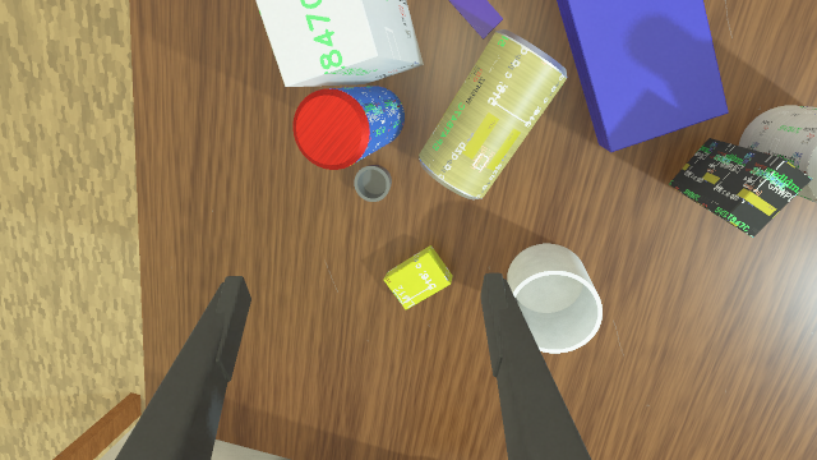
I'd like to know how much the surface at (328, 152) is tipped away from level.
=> 0 deg.
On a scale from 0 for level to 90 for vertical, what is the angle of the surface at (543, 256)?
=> 89 deg.
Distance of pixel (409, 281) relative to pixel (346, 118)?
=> 8 in.
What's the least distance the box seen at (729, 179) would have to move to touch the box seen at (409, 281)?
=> 8 in.
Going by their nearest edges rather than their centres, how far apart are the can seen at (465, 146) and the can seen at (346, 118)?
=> 1 in.
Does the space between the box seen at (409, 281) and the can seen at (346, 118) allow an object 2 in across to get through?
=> Yes.
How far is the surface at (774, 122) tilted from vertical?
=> 0 deg.
